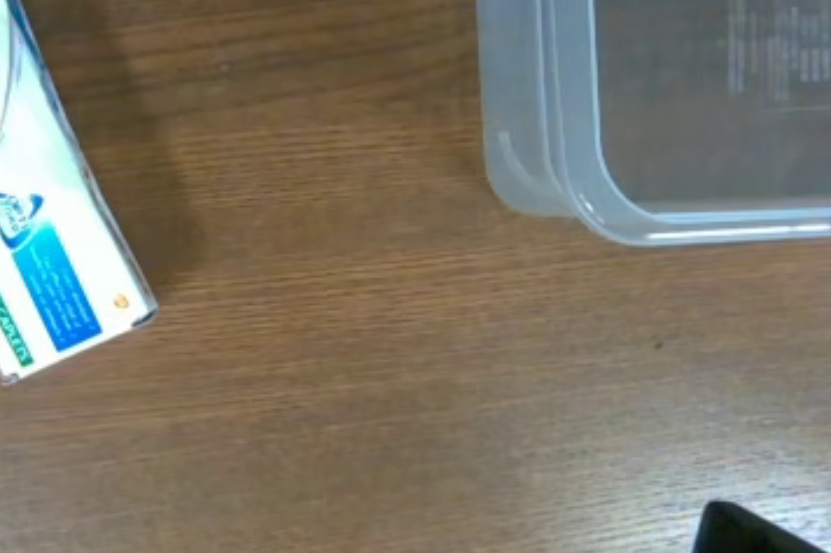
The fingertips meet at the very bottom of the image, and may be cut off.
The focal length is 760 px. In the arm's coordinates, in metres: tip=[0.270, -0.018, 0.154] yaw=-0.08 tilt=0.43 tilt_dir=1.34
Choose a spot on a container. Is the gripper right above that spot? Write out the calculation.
Container: at (776, 24)
Where the gripper would land: (292, 363)
Gap right in the picture ≈ 0.174 m
Gap up in the picture ≈ 0.122 m
Picture right, in the arm's axes = (cos(yaw), sin(yaw)) = (cos(-0.08), sin(-0.08)) = (0.997, -0.080)
Picture up, in the arm's axes = (-sin(yaw), cos(yaw)) = (0.080, 0.997)
Move = gap right × picture right + gap up × picture up = 0.174 × (0.997, -0.080) + 0.122 × (0.080, 0.997) = (0.183, 0.108) m
Target = tip + move = (0.270, -0.018) + (0.183, 0.108) = (0.453, 0.090) m
Distance to move = √(0.183² + 0.108²) = 0.212 m
Lined up (within 0.02 m)? 0.212 ≥ 0.02, so no
